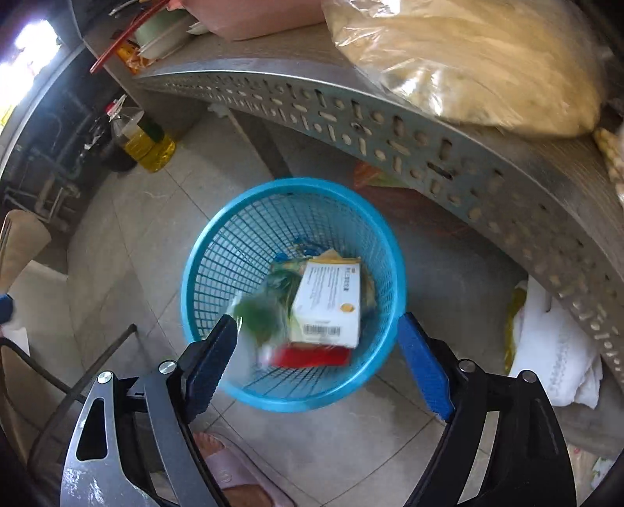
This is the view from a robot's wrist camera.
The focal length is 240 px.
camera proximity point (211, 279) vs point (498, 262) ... Point (211, 279).
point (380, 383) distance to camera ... 0.37 m.
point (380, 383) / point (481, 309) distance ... 0.23 m.
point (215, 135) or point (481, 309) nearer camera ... Point (481, 309).
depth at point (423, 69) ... 0.08 m.
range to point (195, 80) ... 0.22 m.
